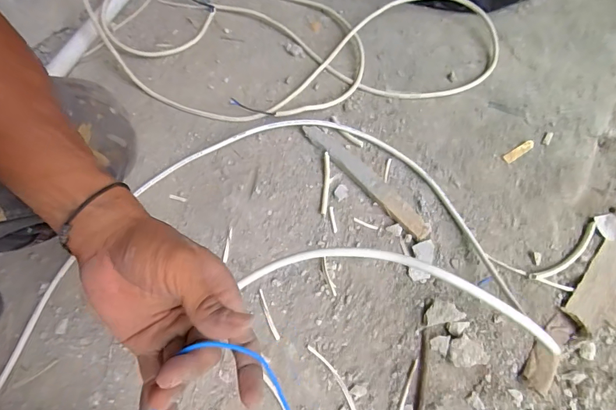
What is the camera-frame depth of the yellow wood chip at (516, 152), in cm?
62.6
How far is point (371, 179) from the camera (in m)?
0.593
